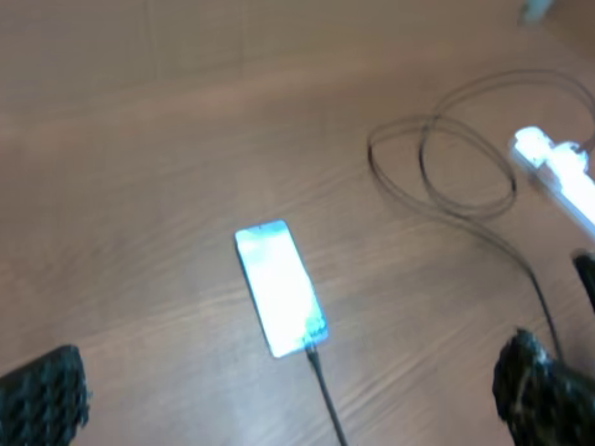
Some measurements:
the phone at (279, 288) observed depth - 0.506 m
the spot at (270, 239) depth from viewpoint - 0.537 m
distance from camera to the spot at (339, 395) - 0.461 m
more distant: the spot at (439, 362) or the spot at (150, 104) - the spot at (150, 104)
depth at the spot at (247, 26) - 0.649 m
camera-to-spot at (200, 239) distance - 0.527 m
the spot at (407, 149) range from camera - 0.671 m
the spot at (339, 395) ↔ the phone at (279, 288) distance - 0.143 m
